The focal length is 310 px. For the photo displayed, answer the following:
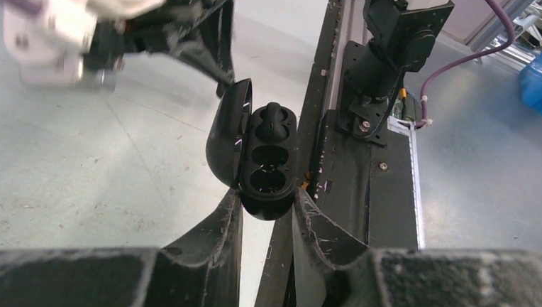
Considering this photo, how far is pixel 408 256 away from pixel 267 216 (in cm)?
9.7

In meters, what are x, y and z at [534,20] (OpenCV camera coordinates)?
(0.572, -0.287, 0.648)

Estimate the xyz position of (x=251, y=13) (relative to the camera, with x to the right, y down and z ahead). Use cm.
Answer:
(-2.9, -21.3, 46.5)

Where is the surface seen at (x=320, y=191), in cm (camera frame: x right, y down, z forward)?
(5.1, 4.0, 31.7)

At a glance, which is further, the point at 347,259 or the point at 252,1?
the point at 252,1

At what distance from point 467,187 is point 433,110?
5.33 inches

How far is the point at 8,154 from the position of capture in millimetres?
247

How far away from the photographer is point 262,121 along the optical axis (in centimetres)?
14.2

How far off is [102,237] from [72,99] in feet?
0.471

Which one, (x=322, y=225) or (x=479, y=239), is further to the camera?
(x=479, y=239)

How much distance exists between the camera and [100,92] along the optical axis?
1.005 ft

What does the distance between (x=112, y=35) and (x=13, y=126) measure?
0.180m

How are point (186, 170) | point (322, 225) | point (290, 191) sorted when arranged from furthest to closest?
1. point (186, 170)
2. point (290, 191)
3. point (322, 225)

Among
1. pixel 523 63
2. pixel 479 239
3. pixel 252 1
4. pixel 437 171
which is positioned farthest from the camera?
pixel 523 63

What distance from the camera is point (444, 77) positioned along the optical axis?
536 millimetres

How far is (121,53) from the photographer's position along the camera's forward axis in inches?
6.39

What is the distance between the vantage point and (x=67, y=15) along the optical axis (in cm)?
13.8

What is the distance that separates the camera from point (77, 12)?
0.139 meters

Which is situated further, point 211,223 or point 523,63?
point 523,63

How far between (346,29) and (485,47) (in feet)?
1.127

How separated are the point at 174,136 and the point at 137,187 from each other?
6.3cm

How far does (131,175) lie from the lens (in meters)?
0.268

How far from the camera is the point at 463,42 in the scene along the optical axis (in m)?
0.638
